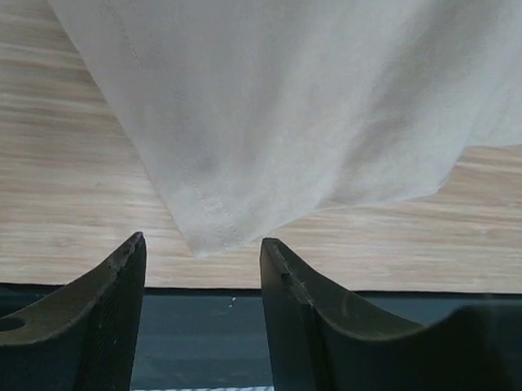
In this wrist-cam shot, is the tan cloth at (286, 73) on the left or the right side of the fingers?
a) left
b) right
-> b) right
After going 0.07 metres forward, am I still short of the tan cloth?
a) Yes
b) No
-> b) No
